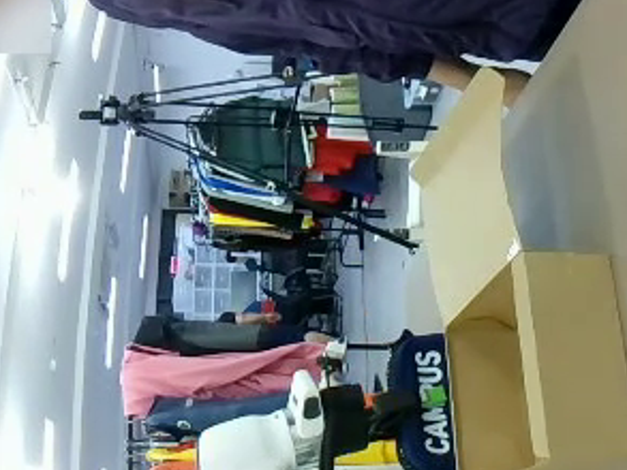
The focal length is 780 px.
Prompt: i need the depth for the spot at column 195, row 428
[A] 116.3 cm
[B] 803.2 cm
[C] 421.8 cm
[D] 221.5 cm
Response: [D]

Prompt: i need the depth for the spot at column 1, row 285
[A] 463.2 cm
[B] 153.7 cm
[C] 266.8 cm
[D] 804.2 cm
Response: [A]

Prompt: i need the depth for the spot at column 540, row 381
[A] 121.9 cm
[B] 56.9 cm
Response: [B]

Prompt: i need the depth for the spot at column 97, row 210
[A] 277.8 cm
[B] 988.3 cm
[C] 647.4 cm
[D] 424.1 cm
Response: [C]

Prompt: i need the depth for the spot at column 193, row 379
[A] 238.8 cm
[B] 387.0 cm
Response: [A]

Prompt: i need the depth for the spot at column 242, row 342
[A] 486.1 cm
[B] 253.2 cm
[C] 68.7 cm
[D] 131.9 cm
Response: [B]

